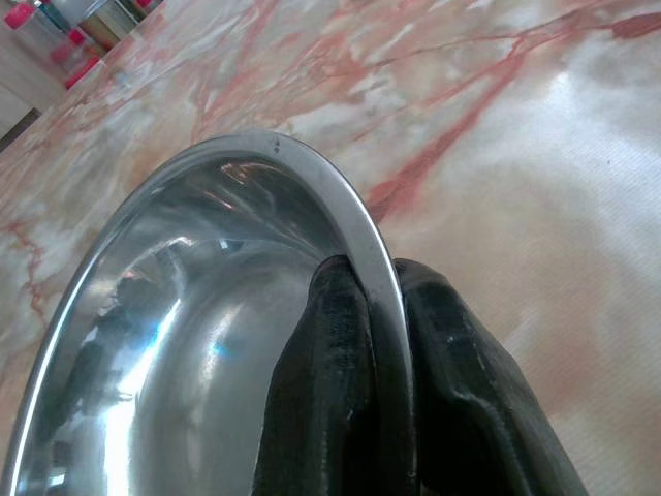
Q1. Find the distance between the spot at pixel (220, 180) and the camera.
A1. 0.145 m

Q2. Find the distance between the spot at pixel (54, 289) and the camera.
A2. 0.303 m

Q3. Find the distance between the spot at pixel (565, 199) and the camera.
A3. 0.134 m

